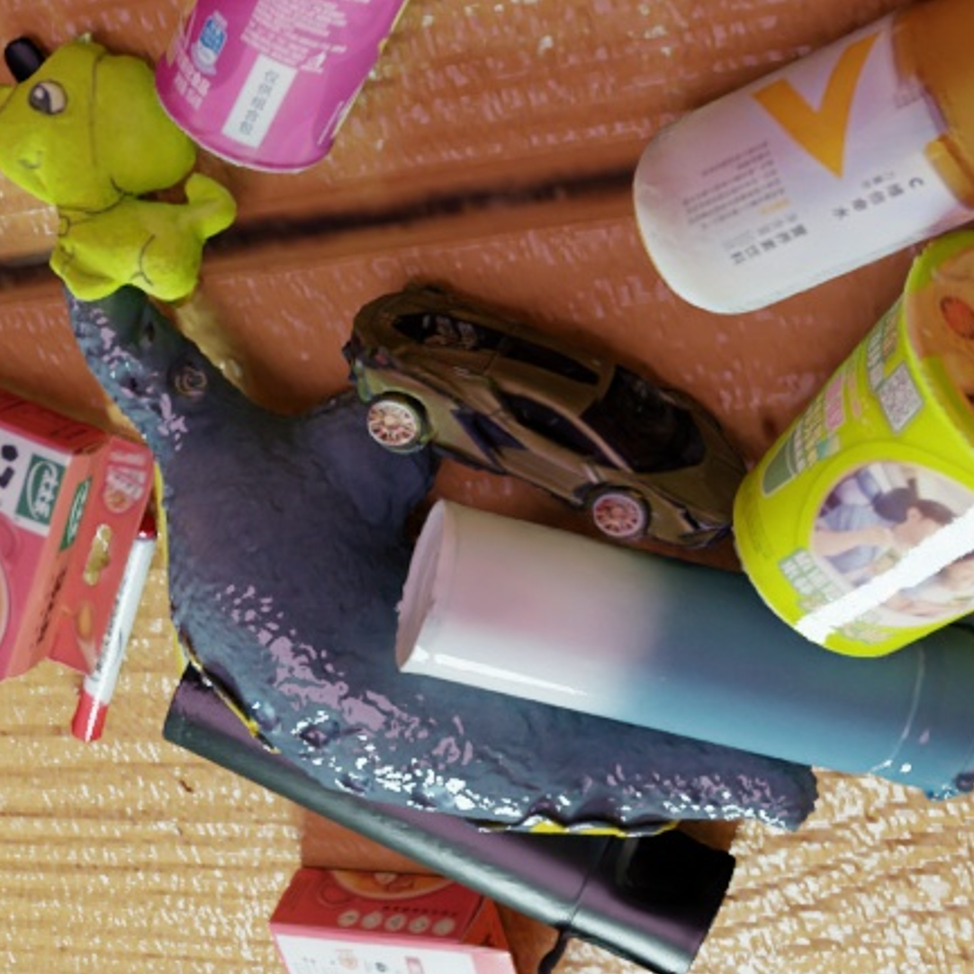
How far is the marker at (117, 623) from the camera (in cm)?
96.0
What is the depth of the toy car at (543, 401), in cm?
75.3
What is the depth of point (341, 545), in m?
0.77
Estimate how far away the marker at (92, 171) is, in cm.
81.2
